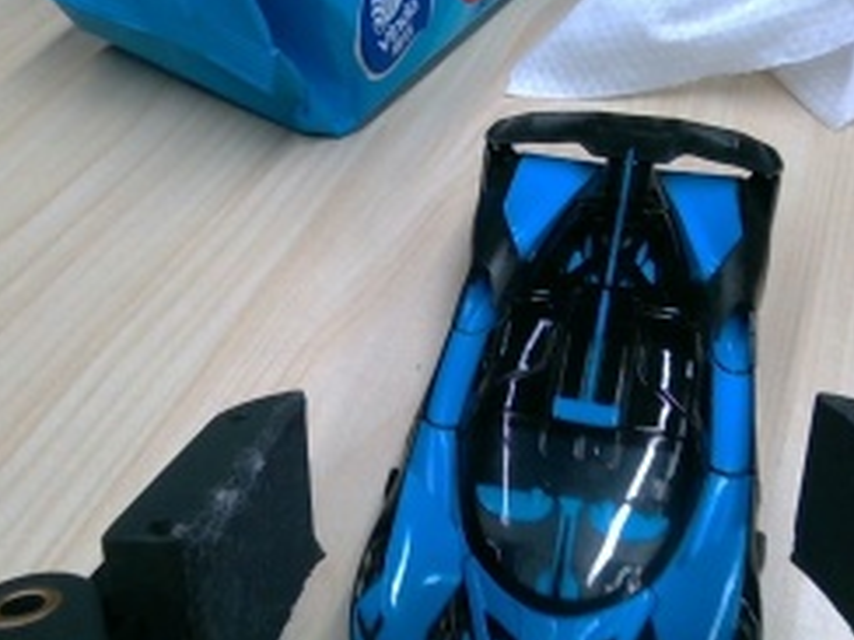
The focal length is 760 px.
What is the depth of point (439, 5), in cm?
23.2
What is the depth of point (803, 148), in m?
0.22
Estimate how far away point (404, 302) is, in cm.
19.2
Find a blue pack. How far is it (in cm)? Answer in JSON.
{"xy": [306, 43], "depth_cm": 20.5}
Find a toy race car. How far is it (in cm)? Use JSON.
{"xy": [558, 613], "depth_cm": 12.2}
